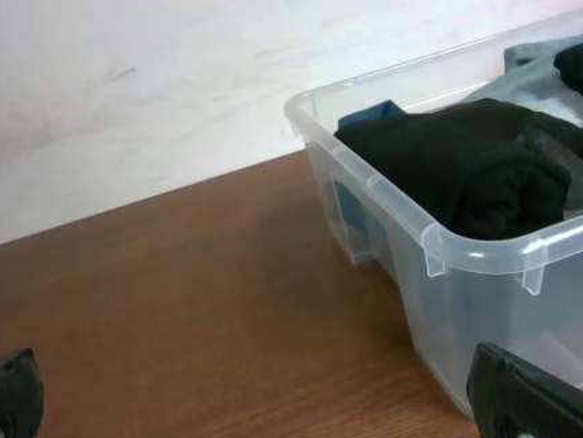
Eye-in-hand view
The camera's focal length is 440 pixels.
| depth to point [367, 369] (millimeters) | 302 |
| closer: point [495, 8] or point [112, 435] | point [112, 435] |
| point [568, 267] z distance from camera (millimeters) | 194 |
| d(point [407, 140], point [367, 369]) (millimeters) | 154 |
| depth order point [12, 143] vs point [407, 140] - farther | point [12, 143] |
